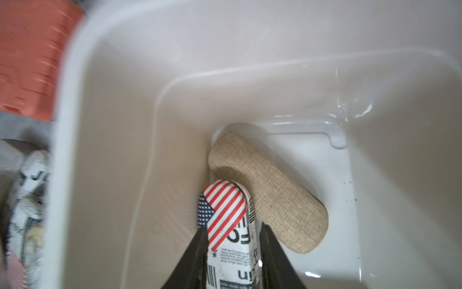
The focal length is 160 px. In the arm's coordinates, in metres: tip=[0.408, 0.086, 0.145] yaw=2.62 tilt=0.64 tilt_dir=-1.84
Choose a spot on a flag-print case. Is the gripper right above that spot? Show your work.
Flag-print case: at (225, 213)
Where the gripper would land: (243, 207)
Error right in the picture: about -0.020 m
Error up in the picture: about -0.006 m
Picture right, in the arm's axes = (cos(yaw), sin(yaw)) = (cos(2.62), sin(2.62)) = (-0.867, 0.498)
Picture up, in the arm's axes = (-sin(yaw), cos(yaw)) = (-0.498, -0.867)
Move = error right * picture right + error up * picture up = -0.020 * (-0.867, 0.498) + (-0.006) * (-0.498, -0.867) = (0.020, -0.005) m
Target = tip + move = (0.408, 0.086) + (0.020, -0.005) = (0.428, 0.081) m
Distance to move = sqrt(0.020^2 + (-0.005)^2) = 0.021 m
Lined up (within 0.02 m)? 0.021 >= 0.02, so no
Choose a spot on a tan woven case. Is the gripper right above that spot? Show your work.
Tan woven case: at (270, 195)
Where the gripper would land: (243, 207)
Error right in the picture: about 0.029 m
Error up in the picture: about 0.011 m
Picture right, in the arm's axes = (cos(yaw), sin(yaw)) = (cos(2.62), sin(2.62)) = (-0.867, 0.498)
Picture up, in the arm's axes = (-sin(yaw), cos(yaw)) = (-0.498, -0.867)
Move = error right * picture right + error up * picture up = 0.029 * (-0.867, 0.498) + 0.011 * (-0.498, -0.867) = (-0.031, 0.005) m
Target = tip + move = (0.408, 0.086) + (-0.031, 0.005) = (0.377, 0.091) m
Distance to move = sqrt((-0.031)^2 + 0.005^2) = 0.031 m
Lined up (within 0.02 m)? 0.031 >= 0.02, so no
